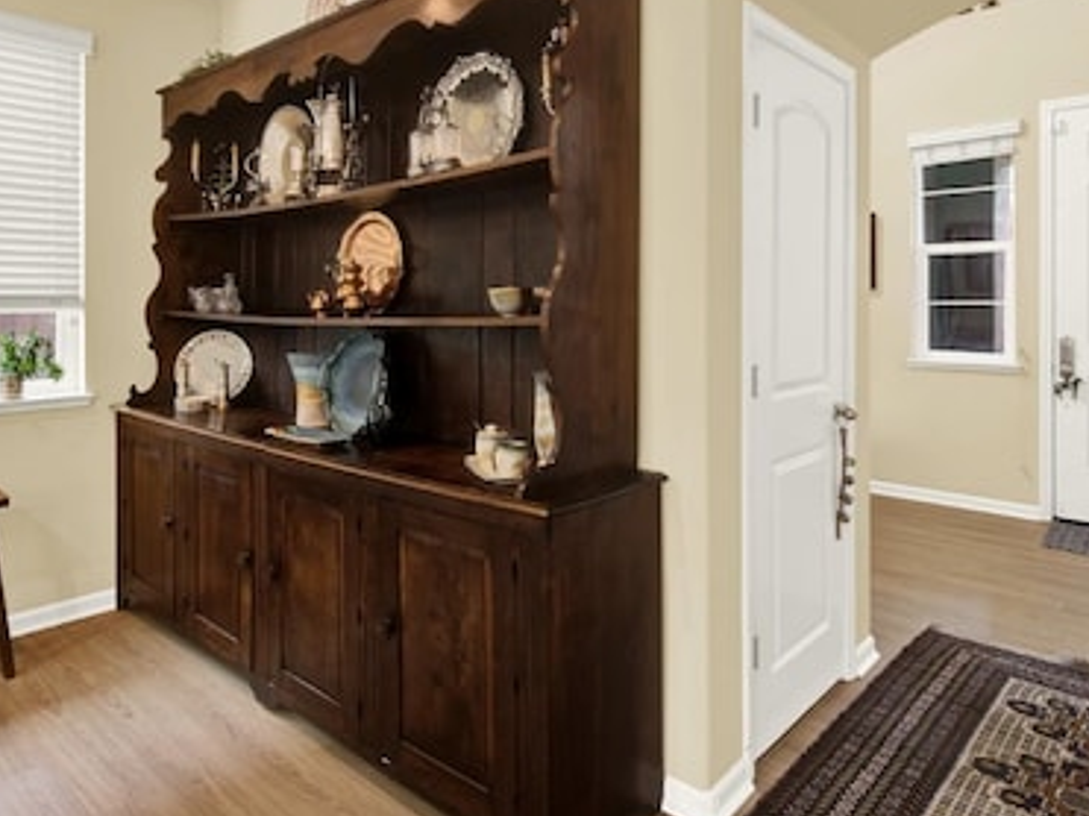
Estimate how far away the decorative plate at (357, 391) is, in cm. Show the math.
Edges: (355, 333), (358, 435)
Real size ≈ 34.5 cm
Size in pixels = √((358 − 355)² + (435 − 333)²) = 102 px
Focal length ≈ 790 px
Depth = focal length × real size ÷ size in pixels = 790 × 34.5 ÷ 102 = 267.2 cm
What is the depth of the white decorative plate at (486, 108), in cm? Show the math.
Edges: (480, 51), (480, 162)
Real size ≈ 32.7 cm
Size in pixels = 162 − 51 = 111 px
Depth = focal length × real size ÷ size in pixels = 790 × 32.7 ÷ 111 = 232.7 cm
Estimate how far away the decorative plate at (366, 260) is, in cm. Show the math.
Edges: (370, 210), (370, 309)
Real size ≈ 33.5 cm
Size in pixels = 309 − 210 = 99 px
Depth = focal length × real size ÷ size in pixels = 790 × 33.5 ÷ 99 = 267.3 cm
